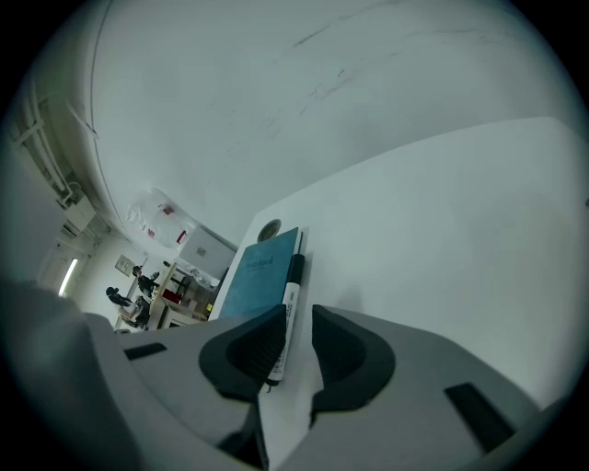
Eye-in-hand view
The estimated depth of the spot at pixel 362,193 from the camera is 19.2cm.
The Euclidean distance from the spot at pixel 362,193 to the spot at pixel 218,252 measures 113.8cm.
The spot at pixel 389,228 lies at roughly 13.6cm from the camera.
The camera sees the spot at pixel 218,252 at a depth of 104.5cm.
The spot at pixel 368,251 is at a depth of 13.7cm.
